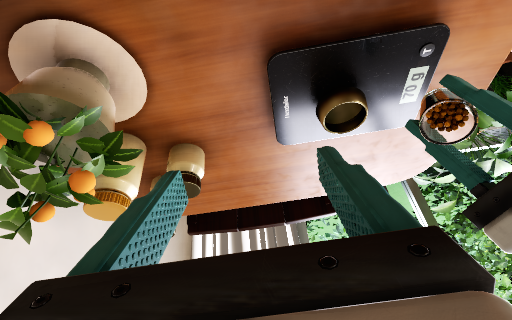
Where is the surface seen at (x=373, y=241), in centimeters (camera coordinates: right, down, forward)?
(2.9, 2.0, 7.0)

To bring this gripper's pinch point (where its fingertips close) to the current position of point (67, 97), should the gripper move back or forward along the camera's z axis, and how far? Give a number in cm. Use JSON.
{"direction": "forward", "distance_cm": 7.7}

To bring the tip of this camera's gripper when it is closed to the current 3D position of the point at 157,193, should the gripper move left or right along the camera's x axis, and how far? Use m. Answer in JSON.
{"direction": "left", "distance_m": 0.050}

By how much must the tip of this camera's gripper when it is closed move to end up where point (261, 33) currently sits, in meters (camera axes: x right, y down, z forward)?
(0.010, -0.159, 0.144)

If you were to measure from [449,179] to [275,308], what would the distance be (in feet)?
4.585

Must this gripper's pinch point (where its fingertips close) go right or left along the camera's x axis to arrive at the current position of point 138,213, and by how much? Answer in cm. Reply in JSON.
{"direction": "left", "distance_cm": 5.1}

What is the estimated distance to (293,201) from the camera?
0.720m

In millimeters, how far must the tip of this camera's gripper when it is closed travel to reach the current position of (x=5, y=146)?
200

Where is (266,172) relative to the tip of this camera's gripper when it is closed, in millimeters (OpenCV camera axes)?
(24, 14, 365)

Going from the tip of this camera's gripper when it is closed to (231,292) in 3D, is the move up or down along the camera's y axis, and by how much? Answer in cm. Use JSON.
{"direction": "down", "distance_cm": 1.9}

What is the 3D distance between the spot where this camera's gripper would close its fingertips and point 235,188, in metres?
0.406

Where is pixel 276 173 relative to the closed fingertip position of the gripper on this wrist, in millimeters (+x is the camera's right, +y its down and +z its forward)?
(44, 16, 371)

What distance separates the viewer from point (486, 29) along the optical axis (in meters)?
0.349

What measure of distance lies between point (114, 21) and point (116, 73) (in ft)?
0.205

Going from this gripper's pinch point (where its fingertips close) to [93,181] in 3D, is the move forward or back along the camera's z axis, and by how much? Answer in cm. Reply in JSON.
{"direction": "forward", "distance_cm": 6.8}

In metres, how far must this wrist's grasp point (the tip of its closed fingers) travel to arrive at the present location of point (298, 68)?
0.214

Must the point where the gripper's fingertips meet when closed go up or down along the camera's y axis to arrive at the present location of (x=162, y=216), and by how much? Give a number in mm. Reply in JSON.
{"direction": "down", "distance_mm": 19}

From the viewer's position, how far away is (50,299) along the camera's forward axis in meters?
0.070

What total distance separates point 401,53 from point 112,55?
347 mm

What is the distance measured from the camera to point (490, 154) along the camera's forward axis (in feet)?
3.565
